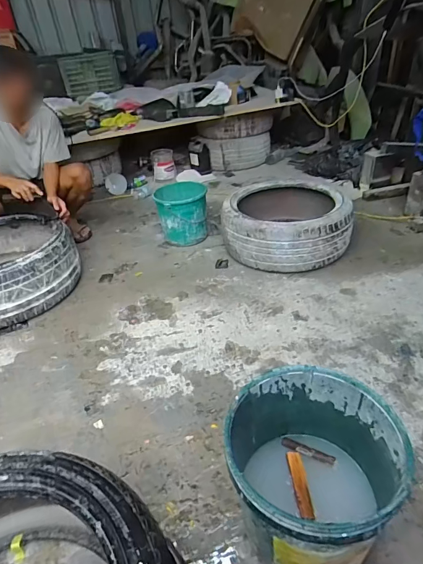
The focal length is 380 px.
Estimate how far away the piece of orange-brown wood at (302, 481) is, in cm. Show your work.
Opposite edges: (292, 451), (307, 519)
Real size: about 14.7 cm
Size in the image = sqrt((307 - 292)^2 + (519 - 451)^2) = 70 px
Depth = focal length * real size / size in the image = 380 * 14.7 / 70 = 79.8 cm
